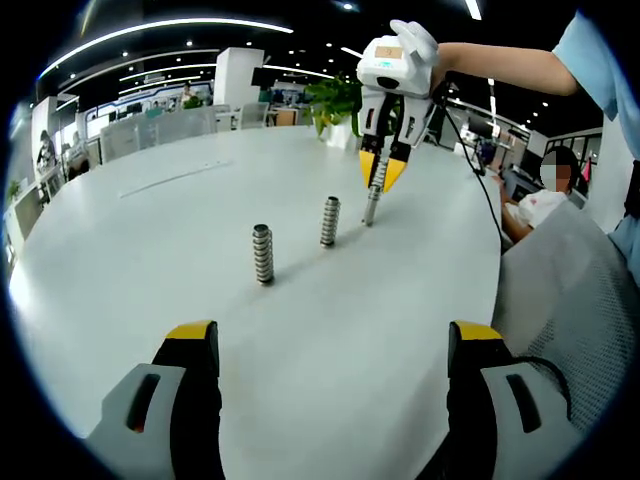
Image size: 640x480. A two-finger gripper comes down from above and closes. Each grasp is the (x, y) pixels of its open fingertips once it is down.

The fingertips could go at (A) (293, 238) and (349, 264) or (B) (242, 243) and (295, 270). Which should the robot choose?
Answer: B

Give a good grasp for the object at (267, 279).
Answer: [[240, 251], [289, 267]]

